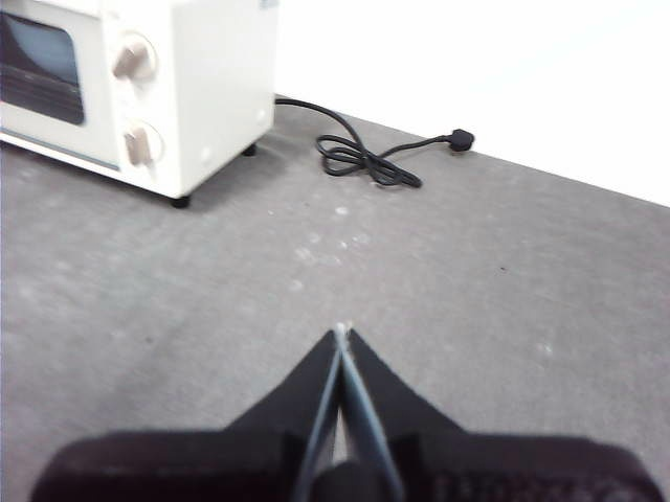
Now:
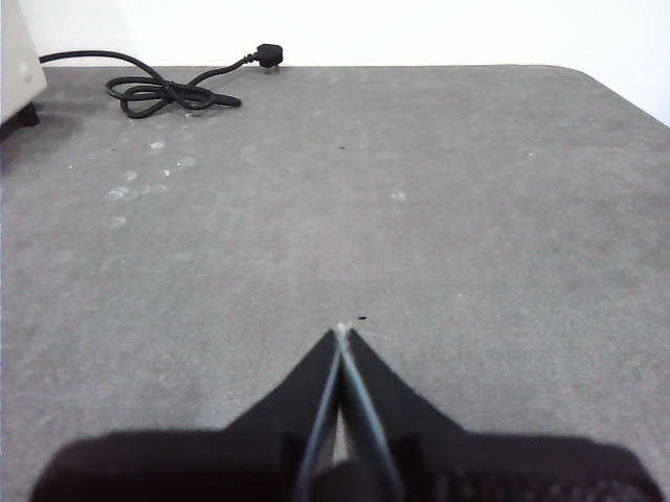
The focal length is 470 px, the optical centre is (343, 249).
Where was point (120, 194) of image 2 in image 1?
[303, 255]
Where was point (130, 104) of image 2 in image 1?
[329, 161]
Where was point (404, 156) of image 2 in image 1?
[563, 300]
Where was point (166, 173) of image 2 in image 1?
[343, 245]
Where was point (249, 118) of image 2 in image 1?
[425, 204]
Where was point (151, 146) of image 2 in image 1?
[336, 211]
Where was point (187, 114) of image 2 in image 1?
[373, 183]
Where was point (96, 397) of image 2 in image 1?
hidden
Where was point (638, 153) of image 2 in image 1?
out of view
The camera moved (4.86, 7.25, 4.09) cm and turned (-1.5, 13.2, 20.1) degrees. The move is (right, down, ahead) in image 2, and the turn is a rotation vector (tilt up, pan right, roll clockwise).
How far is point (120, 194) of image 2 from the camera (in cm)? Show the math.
Same point in image 1: (303, 255)
Lens distortion: small
Without the rotation = (303, 255) rotated by (1.5, -13.2, -20.1) degrees = (195, 276)
Shift in y = 276 - 194 = 82 px
Pixels from centre = 276 - 249 = 27 px
Depth = (focal length * move down - pixels from centre * move ahead) / shift = (470 * 7.25 - 27 * 4.09) / 82 = (3407.5 - 110.43) / 82 = 3297.07 / 82 = 40.2 cm
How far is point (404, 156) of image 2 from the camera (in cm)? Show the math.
Same point in image 1: (563, 300)
Lens distortion: small
Without the rotation = (563, 300) rotated by (1.5, -13.2, -20.1) degrees = (445, 230)
Shift in y = 230 - 156 = 74 px
Pixels from centre = 230 - 249 = -19 px
Depth = (focal length * move down - pixels from centre * move ahead) / shift = (470 * 7.25 - (-19) * 4.09) / 74 = (3407.5 - (-77.71)) / 74 = 3485.21 / 74 = 47.1 cm
